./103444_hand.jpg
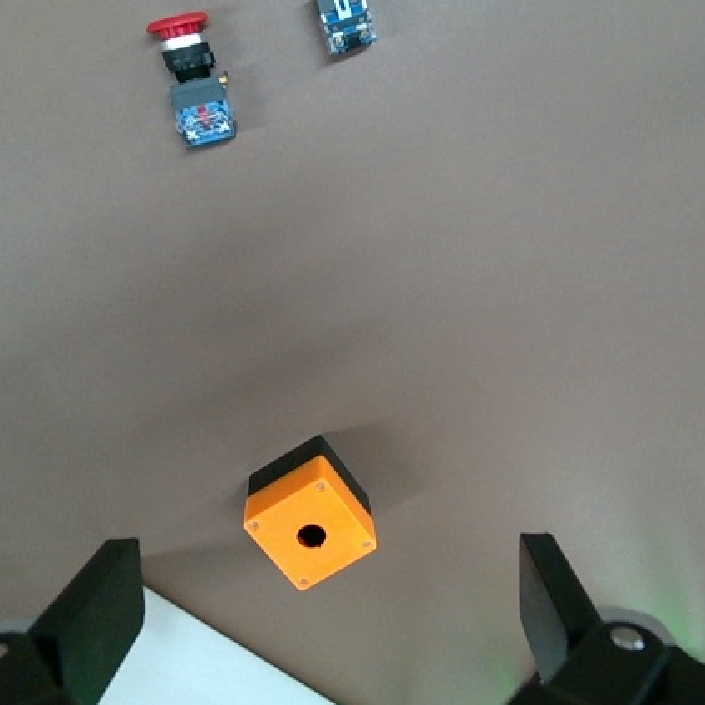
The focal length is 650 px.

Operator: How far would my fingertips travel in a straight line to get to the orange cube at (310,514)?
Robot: 32.2 cm
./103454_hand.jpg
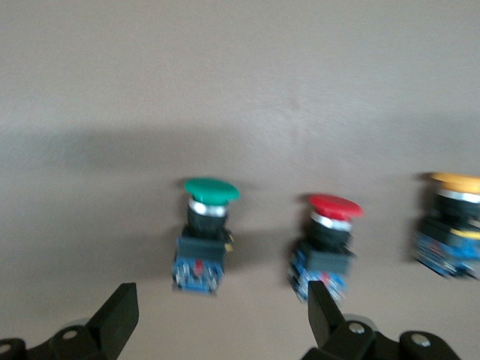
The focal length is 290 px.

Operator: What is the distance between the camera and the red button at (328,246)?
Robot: 21.2 cm
